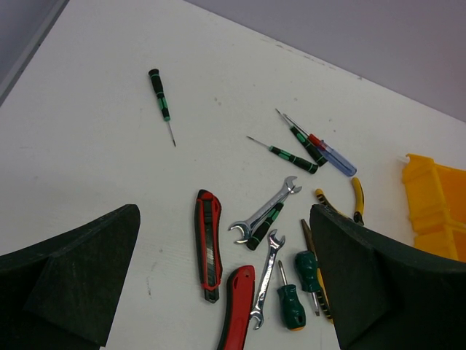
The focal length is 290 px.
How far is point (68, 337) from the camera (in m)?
0.09
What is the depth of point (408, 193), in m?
0.60
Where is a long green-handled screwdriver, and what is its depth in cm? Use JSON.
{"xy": [301, 163], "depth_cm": 52.6}
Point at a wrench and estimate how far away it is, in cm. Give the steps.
Position in the image: (275, 244)
Edge pixels: (255, 329), (276, 239)
Apparent size = √((276 − 255)² + (329 − 239)²) = 92 px
Physical size ≈ 13.4 cm
Distance from the camera = focal length × physical size ÷ apparent size = 290 × 13.4 ÷ 92 = 42.2 cm
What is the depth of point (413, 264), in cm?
6.8
